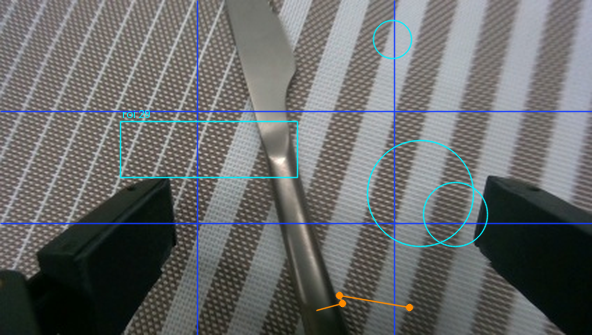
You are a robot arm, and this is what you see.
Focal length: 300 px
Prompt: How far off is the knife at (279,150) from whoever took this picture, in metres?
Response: Looks like 0.112m.

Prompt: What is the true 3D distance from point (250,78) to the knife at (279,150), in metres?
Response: Looks like 0.032m.

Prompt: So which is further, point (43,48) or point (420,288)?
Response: point (43,48)

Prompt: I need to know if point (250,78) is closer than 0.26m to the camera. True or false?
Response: True.

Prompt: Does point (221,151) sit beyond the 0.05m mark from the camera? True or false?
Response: True.

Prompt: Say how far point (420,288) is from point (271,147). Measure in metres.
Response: The distance is about 0.073m.

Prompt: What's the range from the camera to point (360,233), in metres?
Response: It's 0.109m away.

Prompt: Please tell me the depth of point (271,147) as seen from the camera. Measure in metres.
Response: 0.113m or so.

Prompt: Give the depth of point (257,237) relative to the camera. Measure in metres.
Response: About 0.111m from the camera.

